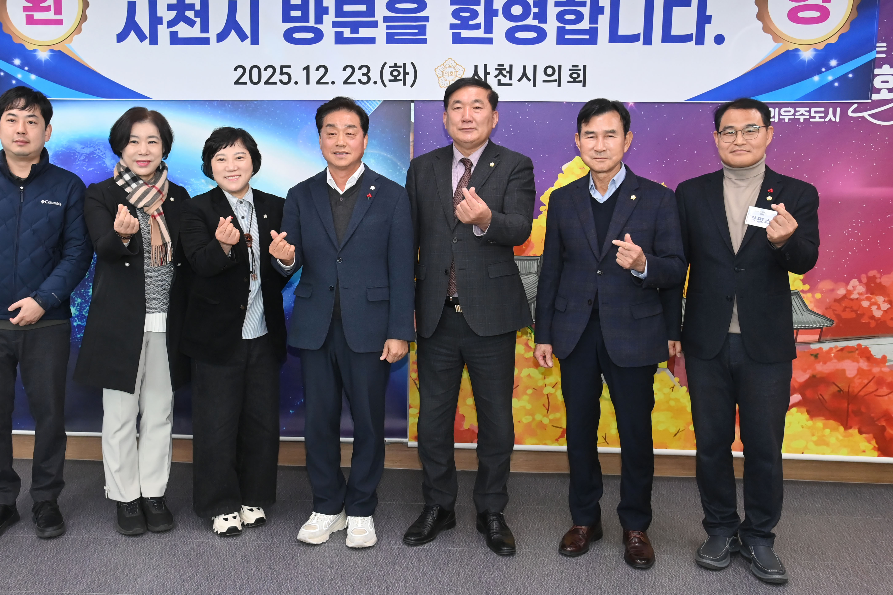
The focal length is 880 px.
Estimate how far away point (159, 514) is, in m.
3.527
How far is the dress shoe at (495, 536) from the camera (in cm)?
339.7
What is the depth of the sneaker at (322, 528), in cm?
347.2
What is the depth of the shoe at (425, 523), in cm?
345.6
